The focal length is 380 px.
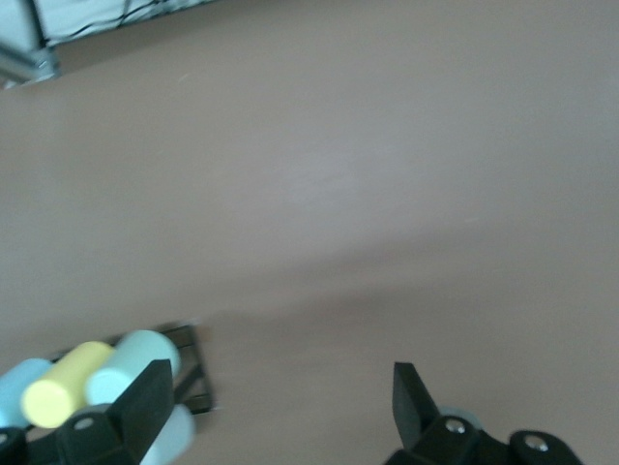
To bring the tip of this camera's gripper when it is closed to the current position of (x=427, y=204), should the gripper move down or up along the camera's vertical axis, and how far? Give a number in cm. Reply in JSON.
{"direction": "up", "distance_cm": 10.0}

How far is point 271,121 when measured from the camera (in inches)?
20.73

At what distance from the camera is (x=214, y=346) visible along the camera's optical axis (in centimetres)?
55.7

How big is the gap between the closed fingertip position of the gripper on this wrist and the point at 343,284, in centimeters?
37.6

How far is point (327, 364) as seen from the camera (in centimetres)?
54.6

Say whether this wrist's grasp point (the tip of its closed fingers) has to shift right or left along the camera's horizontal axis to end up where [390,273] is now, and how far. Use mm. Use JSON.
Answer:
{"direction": "right", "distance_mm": 121}

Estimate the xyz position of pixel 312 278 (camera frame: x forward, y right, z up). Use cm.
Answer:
(53.8, 0.1, -6.4)

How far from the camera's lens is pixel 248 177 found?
0.54 m

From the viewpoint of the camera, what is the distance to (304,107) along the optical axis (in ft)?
1.71

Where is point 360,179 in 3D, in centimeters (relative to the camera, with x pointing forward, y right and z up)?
(52.3, 6.7, 7.6)

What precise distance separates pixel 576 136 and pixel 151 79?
59.5cm

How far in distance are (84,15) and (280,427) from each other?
65.6 centimetres

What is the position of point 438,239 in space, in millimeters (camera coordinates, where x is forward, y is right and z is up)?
(521, 176, -8)

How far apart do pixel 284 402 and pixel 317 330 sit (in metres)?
0.12

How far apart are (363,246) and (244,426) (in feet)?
1.07

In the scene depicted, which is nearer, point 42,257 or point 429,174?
point 429,174

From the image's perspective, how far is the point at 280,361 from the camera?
0.55m

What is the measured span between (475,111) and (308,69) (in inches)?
9.29

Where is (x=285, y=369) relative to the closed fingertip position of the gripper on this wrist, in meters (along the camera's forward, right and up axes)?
(0.388, -0.028, -0.140)

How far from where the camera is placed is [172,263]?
1.812 feet

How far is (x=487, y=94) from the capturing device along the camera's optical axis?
502 mm

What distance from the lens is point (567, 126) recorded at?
49.7 cm

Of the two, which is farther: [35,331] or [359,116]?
[35,331]

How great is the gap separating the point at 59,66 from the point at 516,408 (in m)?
0.83
